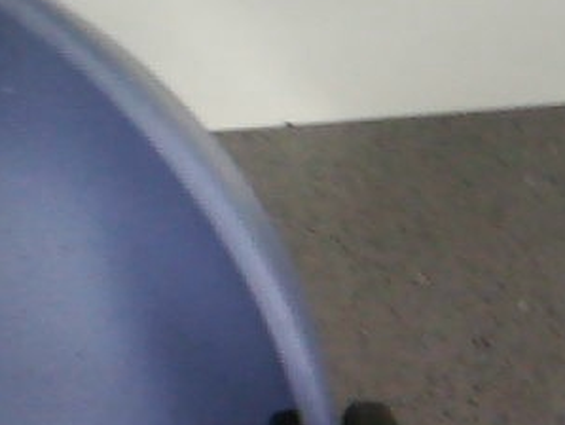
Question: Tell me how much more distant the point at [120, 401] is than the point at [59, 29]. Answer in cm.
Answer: About 5.3 centimeters.

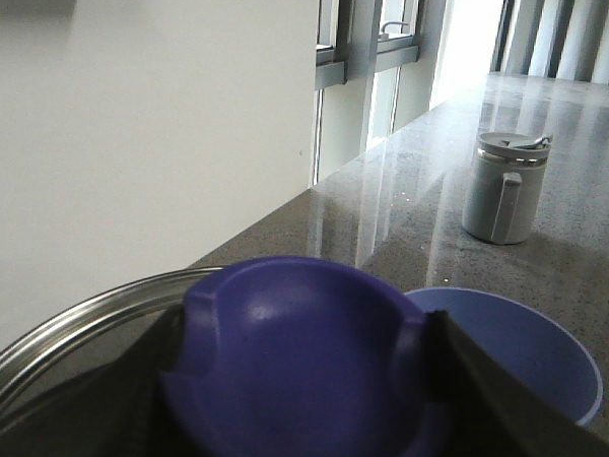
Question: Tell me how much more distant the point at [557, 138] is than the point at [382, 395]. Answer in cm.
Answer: About 103.1 centimeters.

